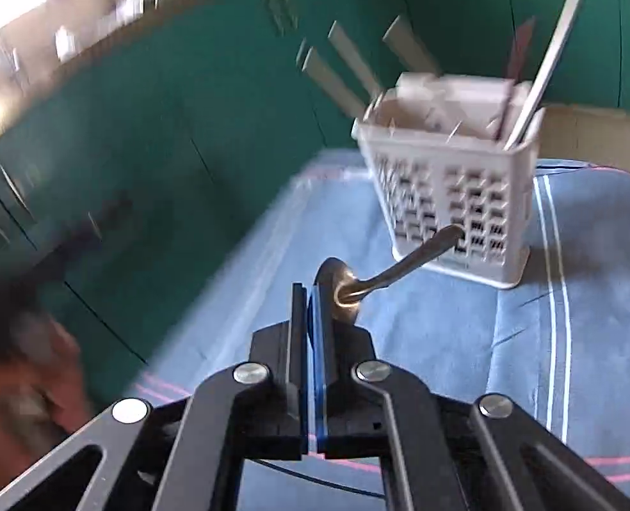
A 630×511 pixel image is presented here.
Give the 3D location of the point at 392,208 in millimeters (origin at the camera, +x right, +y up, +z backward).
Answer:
(73, 43, -362)

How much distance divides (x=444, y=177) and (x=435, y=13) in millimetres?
1345

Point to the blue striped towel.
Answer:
[625, 292]

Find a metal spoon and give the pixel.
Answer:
(385,276)

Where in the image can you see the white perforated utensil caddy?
(452,203)

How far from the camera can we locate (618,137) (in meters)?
1.06

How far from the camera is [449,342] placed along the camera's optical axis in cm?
33.2

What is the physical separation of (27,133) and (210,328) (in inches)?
16.76

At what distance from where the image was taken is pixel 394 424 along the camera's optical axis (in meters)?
0.07

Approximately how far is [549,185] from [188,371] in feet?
1.47

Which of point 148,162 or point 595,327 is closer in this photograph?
point 595,327

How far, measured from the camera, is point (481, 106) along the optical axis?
29.9 centimetres

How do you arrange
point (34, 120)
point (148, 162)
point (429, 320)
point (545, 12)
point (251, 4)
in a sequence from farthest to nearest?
point (545, 12)
point (251, 4)
point (148, 162)
point (34, 120)
point (429, 320)

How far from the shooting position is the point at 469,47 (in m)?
1.30

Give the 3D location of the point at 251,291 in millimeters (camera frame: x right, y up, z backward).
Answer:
(-73, -43, -452)

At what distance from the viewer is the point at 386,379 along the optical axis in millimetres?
80

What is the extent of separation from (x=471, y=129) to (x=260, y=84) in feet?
2.12

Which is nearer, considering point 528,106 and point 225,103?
point 528,106

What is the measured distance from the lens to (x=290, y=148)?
97.3 cm

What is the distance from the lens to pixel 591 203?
353mm
